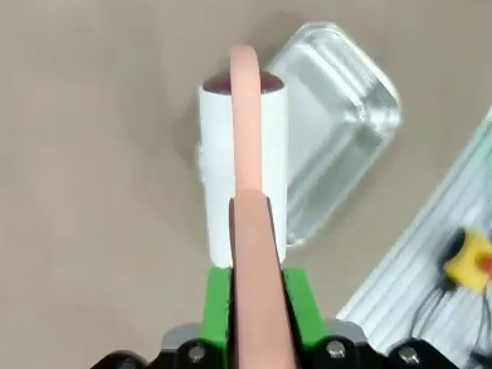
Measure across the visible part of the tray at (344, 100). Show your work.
Real size ≈ 15.9 cm
Edge pixels: (326, 22), (346, 197)
Size in the image = √((346 − 326)² + (197 − 22)²) = 176 px
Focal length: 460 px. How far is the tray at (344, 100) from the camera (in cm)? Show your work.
Depth = focal length × real size / size in the image = 460 × 15.9 / 176 = 41.6 cm
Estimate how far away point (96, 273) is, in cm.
40.5
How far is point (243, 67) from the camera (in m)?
0.18
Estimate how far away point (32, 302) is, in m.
0.39
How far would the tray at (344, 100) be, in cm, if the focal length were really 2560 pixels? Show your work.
Depth = focal length × real size / size in the image = 2560 × 15.9 / 176 = 231.3 cm
